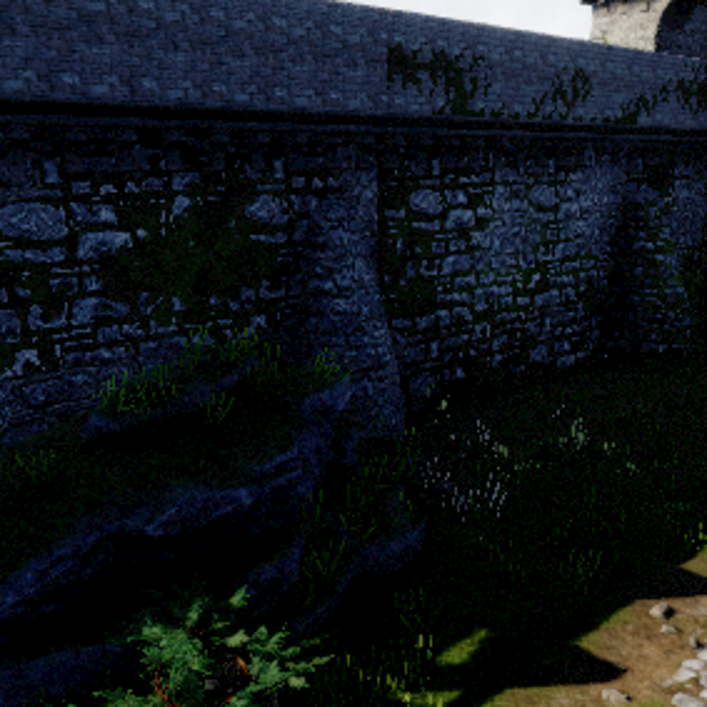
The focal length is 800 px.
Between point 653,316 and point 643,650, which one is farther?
point 653,316

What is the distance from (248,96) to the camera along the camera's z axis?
16.5m

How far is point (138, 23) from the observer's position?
14.8 meters

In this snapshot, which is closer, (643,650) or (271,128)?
(643,650)

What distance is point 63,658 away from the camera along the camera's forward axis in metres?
10.1

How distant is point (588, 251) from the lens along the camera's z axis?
84.8 ft

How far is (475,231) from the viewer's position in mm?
22312

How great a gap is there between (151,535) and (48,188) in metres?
7.42

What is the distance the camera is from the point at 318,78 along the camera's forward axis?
1750cm

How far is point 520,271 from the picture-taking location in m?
23.9

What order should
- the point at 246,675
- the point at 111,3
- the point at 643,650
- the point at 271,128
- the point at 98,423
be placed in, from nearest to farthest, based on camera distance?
1. the point at 246,675
2. the point at 643,650
3. the point at 98,423
4. the point at 111,3
5. the point at 271,128

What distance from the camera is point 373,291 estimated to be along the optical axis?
62.4 ft

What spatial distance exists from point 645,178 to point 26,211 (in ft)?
68.6

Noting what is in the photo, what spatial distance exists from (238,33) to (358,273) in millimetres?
5983

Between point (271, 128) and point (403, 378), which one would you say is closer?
point (271, 128)

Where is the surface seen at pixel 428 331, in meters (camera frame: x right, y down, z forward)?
(2.09, -0.75, 21.86)

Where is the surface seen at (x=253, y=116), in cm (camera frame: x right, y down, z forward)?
(-211, -515, 1672)

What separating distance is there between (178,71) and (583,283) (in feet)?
51.2

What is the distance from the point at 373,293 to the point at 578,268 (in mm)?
9682

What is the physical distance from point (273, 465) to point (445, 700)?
3989 millimetres

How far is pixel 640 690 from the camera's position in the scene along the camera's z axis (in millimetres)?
10496

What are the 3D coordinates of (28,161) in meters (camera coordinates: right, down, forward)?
(-5.90, -3.61, 14.63)

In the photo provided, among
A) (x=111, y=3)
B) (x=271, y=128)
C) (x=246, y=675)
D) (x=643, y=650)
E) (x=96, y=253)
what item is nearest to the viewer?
(x=246, y=675)
